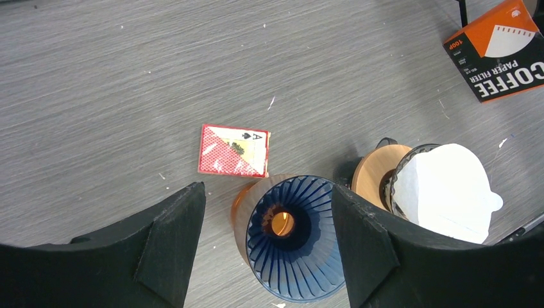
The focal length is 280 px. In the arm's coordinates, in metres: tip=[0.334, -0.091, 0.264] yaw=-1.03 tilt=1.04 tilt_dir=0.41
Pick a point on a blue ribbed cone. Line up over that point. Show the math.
Blue ribbed cone: at (295, 263)
Going straight down, the gripper lands at: (231, 195)
Gap right in the picture: about 0.045 m
Gap up in the picture: about -0.062 m
Picture right, in the arm's axes = (cos(yaw), sin(yaw)) = (cos(-1.03), sin(-1.03)) = (0.515, -0.857)
Picture up, in the arm's axes = (-sin(yaw), cos(yaw)) = (0.857, 0.515)
Move = gap right * picture right + gap up * picture up = 0.045 * (0.515, -0.857) + (-0.062) * (0.857, 0.515) = (-0.030, -0.070) m
Target = tip + move = (0.334, -0.091) + (-0.030, -0.070) = (0.304, -0.161) m
Length of the move = sqrt((-0.030)^2 + (-0.070)^2) = 0.076 m
Lined up to begin with (within 0.02 m)? 0.076 >= 0.02, so no
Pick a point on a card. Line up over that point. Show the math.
Card: at (233, 145)
Going straight down, the gripper lands at: (231, 195)
Gap right in the picture: about -0.001 m
Gap up in the picture: about 0.066 m
Picture right, in the arm's axes = (cos(yaw), sin(yaw)) = (cos(-1.03), sin(-1.03)) = (0.515, -0.857)
Picture up, in the arm's axes = (-sin(yaw), cos(yaw)) = (0.857, 0.515)
Move = gap right * picture right + gap up * picture up = -0.001 * (0.515, -0.857) + 0.066 * (0.857, 0.515) = (0.056, 0.035) m
Target = tip + move = (0.334, -0.091) + (0.056, 0.035) = (0.390, -0.056) m
Length of the move = sqrt(0.056^2 + 0.035^2) = 0.066 m
Lined up to begin with (within 0.02 m)? 0.066 >= 0.02, so no
